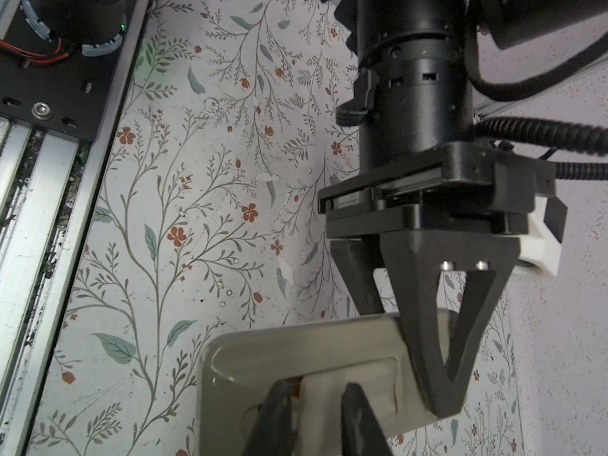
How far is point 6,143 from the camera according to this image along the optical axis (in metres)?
0.246

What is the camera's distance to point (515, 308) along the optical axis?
2.188 feet

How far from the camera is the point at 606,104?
2.005 ft

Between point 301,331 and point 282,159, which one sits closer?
point 301,331

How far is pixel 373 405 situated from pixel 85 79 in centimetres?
31.2

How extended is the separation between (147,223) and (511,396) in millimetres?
656

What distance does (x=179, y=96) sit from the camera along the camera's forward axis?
0.329 metres

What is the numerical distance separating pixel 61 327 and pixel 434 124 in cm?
27.8

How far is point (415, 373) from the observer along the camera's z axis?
0.145m

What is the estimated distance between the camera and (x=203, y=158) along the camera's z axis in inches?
13.05

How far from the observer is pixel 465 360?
0.149 metres

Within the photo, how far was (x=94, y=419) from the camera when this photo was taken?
24.8cm

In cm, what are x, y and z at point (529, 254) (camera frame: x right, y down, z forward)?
(12.9, 1.4, 18.4)

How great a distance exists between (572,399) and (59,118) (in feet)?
2.706

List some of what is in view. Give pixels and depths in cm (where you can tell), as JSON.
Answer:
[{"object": "remote control", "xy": [321, 412], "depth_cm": 12.2}, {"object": "aluminium rail", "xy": [3, 234], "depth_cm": 23.8}, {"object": "pale raised cover panel", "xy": [371, 387]}]

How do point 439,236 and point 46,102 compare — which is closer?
point 439,236

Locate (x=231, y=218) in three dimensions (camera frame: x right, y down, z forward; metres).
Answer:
(-0.072, -0.010, 0.337)

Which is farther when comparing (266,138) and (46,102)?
(266,138)
